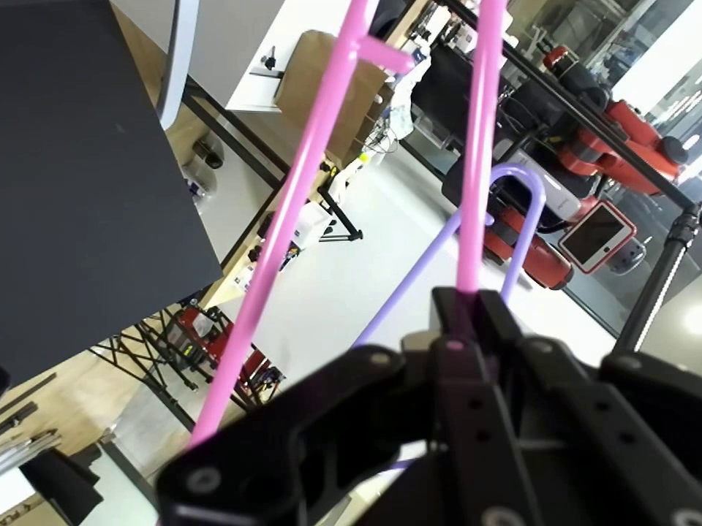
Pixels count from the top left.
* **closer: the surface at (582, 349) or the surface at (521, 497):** the surface at (521, 497)
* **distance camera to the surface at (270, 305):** 253 cm
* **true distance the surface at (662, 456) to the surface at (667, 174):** 245 cm
